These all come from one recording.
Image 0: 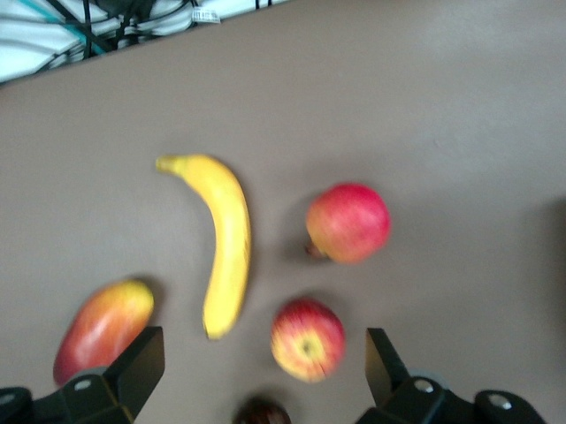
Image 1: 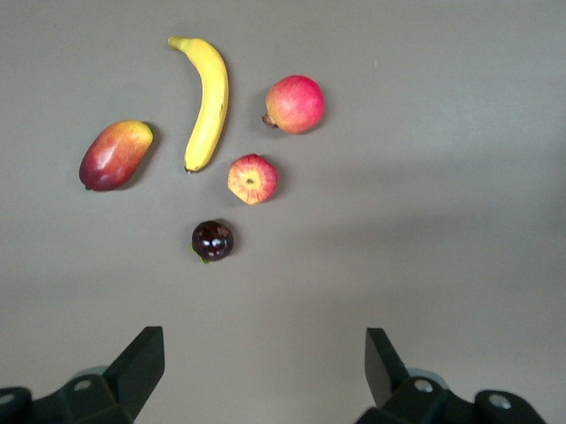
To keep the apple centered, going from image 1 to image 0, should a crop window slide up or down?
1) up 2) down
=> 2
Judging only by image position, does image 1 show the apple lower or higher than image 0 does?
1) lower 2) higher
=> 2
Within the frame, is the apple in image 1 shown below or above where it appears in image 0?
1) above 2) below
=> 1
